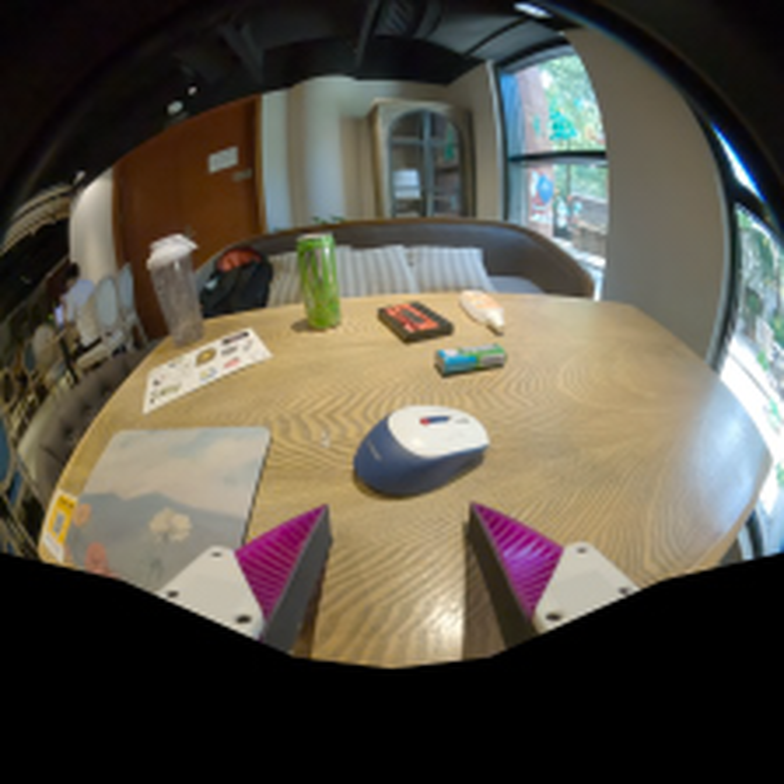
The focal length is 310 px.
> What's the depth to the mouse?
It's about 218 millimetres away.
> What's the depth to the green can?
It's about 413 millimetres away.
> Measure the width of the mouse from the image.
It's about 65 millimetres across.
> how big is the mouse lengthwise
104 millimetres, roughly.
